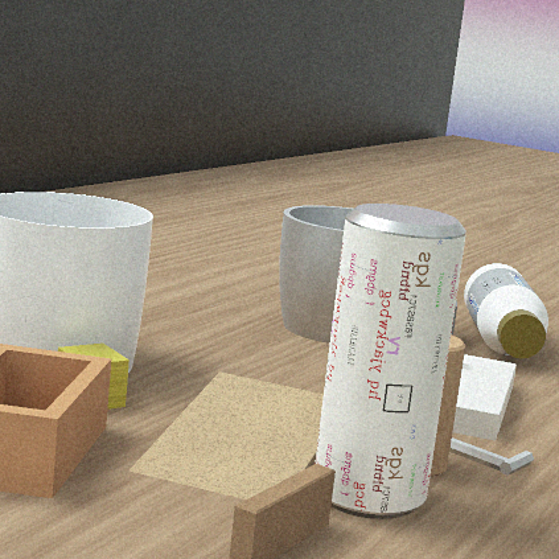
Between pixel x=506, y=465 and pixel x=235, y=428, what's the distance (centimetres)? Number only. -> 14
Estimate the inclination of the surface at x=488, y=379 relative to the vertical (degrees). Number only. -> 90
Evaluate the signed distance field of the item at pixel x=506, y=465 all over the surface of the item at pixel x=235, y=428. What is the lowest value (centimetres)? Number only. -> 4
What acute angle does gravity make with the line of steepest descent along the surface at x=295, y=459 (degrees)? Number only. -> 79
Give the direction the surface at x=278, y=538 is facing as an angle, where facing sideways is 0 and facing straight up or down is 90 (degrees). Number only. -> 0
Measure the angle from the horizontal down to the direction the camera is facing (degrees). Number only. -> 14
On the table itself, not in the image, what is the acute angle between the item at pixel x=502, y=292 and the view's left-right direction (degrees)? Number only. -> 89
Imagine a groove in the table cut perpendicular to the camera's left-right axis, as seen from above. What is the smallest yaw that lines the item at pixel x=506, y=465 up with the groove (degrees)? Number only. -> 51
